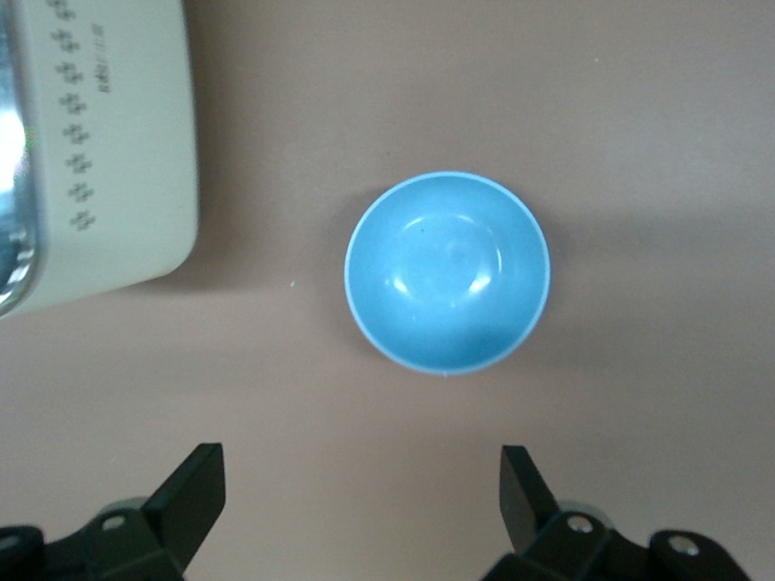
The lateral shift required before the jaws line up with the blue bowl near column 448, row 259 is 52mm right.
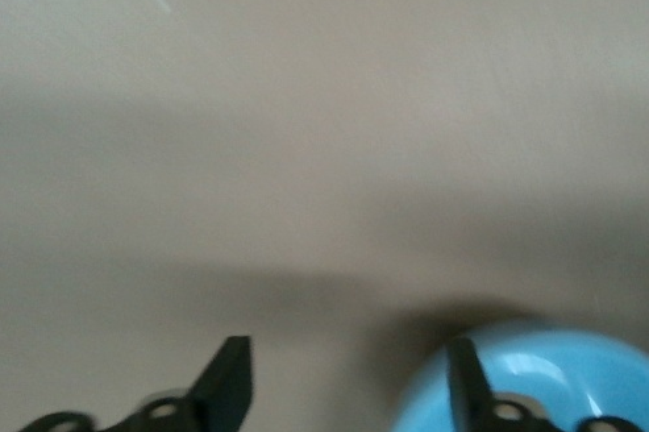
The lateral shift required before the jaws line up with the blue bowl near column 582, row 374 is 100mm right.
